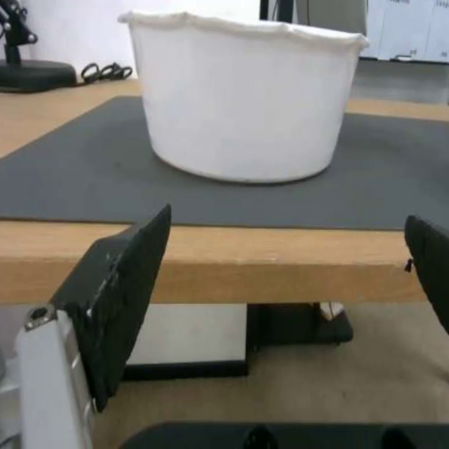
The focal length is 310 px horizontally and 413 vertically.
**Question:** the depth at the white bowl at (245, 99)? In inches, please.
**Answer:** The z-distance from the camera to the white bowl at (245, 99) is 9.3 in.

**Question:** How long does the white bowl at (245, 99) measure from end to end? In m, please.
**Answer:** The object referred to as the white bowl at (245, 99) is roughly 0.183 m long.

